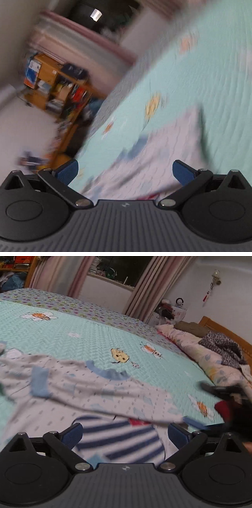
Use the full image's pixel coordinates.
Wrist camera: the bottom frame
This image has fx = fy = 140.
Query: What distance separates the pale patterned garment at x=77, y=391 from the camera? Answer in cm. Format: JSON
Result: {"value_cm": 26.3}
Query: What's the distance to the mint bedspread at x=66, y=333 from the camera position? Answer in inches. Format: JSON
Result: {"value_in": 18.3}
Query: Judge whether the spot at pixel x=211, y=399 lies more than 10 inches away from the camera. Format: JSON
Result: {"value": true}
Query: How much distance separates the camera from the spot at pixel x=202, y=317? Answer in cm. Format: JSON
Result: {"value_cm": 181.7}
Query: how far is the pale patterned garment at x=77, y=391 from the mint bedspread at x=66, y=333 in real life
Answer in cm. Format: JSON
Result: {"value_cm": 30.5}
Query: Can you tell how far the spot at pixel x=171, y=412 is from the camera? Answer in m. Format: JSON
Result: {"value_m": 0.357}
